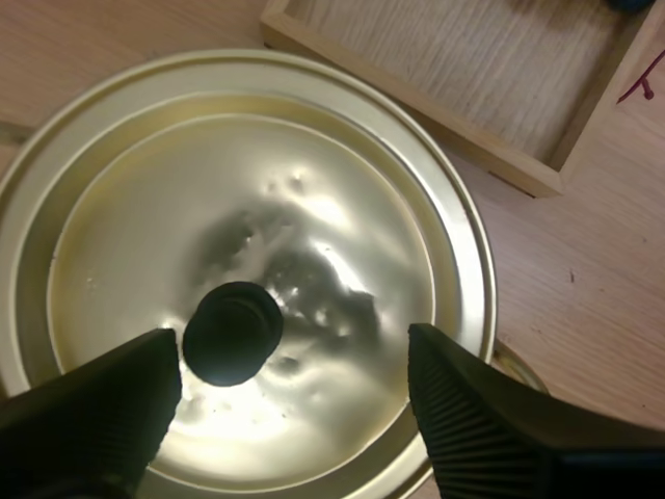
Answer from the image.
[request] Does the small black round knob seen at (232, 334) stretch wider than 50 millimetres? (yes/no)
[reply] No
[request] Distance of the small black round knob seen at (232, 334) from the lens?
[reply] The small black round knob seen at (232, 334) has a depth from the camera of 107 millimetres.
